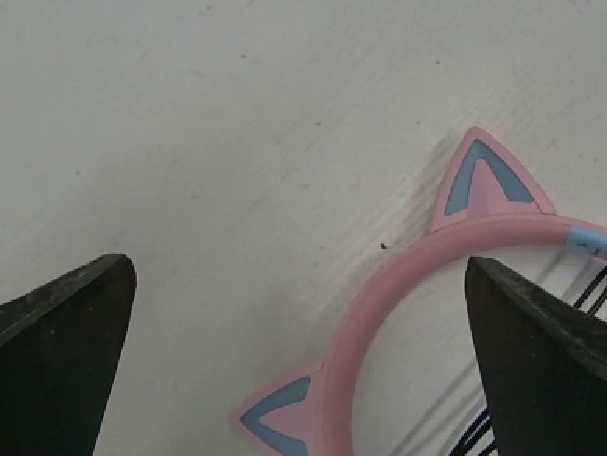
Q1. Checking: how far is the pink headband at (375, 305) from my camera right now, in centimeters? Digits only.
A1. 26.7

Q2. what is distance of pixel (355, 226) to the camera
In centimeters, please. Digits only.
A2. 29.7

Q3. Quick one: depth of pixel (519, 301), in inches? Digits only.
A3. 4.3

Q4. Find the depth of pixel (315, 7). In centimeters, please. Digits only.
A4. 31.4

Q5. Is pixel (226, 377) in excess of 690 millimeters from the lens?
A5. No.

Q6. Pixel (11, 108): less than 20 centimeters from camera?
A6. No.

